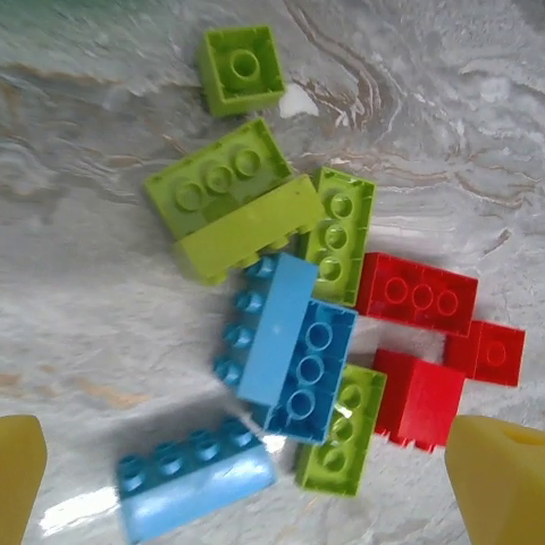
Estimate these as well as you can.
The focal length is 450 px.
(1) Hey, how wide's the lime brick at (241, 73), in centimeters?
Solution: Approximately 3.5 cm.
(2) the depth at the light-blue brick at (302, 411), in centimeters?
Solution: Approximately 20.4 cm.
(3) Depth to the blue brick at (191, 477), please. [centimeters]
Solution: Approximately 17.7 cm.
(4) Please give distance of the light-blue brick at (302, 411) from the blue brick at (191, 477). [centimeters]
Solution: Approximately 5.8 cm.
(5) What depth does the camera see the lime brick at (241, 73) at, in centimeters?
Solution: Approximately 20.3 cm.
